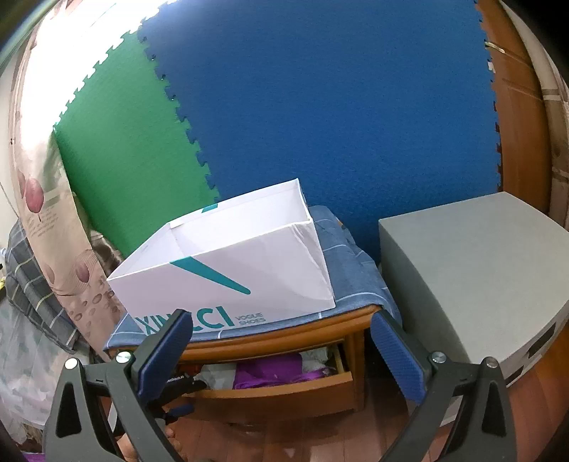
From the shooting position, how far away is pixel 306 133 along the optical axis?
1.647 ft

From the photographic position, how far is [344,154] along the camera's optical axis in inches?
20.45

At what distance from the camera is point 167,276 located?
0.722 ft

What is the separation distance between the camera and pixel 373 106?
440 millimetres

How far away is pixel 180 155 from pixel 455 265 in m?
0.697

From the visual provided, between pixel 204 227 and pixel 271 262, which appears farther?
pixel 204 227

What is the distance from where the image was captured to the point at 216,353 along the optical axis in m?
0.251

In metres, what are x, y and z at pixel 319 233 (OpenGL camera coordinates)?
(0.076, 0.023, -0.419)

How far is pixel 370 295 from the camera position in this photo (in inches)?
9.59

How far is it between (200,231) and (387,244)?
399 mm

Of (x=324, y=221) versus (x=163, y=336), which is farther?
(x=324, y=221)

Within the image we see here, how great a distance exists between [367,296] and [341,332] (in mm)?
53

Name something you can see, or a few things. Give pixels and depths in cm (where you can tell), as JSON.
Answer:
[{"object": "white shoebox", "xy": [227, 270], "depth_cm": 21.4}, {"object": "blue cloth", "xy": [352, 273], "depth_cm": 28.8}, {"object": "grey cabinet", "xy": [473, 270]}]

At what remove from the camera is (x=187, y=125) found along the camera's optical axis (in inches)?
19.74

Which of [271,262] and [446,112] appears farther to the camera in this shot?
[446,112]

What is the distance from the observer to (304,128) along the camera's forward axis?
19.48 inches

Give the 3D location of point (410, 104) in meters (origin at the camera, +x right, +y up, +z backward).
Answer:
(0.345, 0.376, -0.416)

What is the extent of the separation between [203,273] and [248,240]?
0.063m
